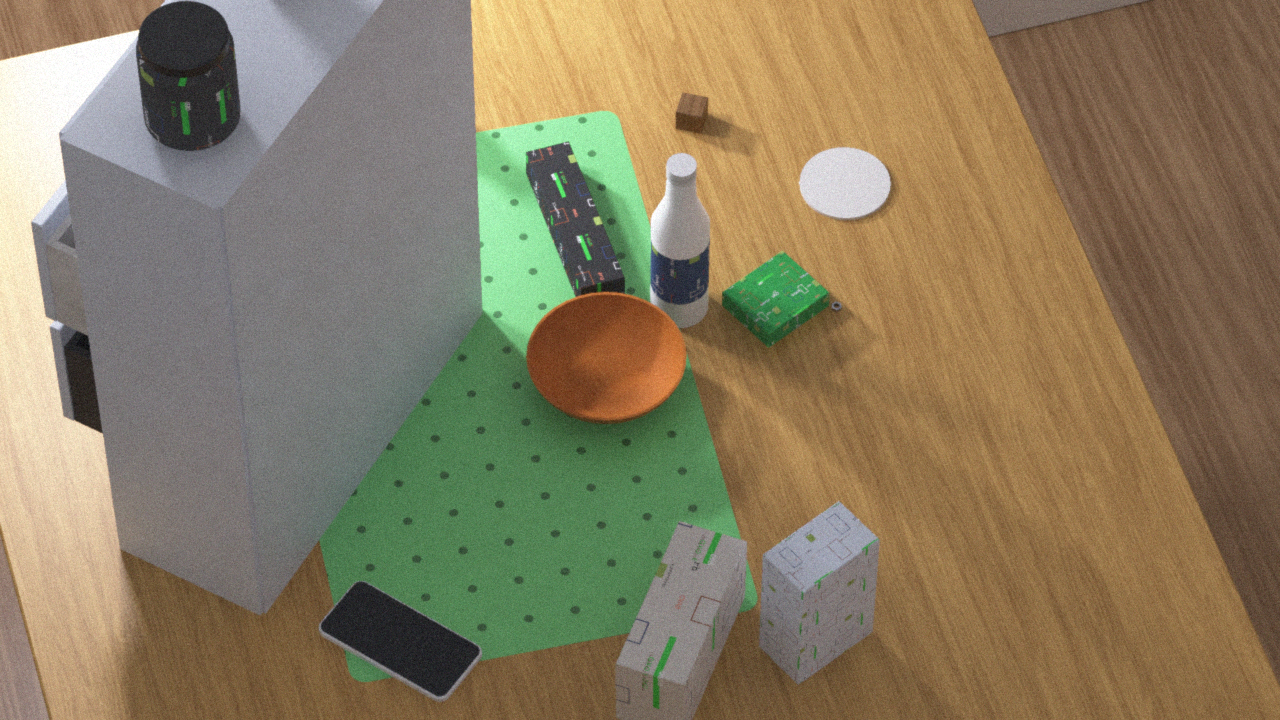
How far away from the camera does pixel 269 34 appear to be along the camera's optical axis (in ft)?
14.24

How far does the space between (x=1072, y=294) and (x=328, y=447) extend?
0.82m

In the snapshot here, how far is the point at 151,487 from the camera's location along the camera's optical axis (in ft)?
15.27

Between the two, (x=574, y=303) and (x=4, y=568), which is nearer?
(x=574, y=303)

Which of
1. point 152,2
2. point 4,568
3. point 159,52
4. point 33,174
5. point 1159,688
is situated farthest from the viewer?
point 152,2

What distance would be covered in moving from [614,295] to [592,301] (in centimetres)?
2.4

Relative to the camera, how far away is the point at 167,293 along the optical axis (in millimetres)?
4367

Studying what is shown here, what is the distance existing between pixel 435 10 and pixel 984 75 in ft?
2.86

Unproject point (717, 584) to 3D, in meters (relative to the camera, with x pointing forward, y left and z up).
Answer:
(4.640, -0.075, -0.218)

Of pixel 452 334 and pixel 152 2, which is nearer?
pixel 452 334

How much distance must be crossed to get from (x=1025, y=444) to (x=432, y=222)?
2.143 ft

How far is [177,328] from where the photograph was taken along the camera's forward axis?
14.449 feet

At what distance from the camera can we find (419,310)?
478.4 centimetres

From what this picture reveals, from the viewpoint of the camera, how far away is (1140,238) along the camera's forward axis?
19.457 ft

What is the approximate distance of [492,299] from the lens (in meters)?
4.97

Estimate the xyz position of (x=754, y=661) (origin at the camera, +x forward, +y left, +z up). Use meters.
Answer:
(4.704, -0.113, -0.297)

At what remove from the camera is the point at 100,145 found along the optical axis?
167.75 inches
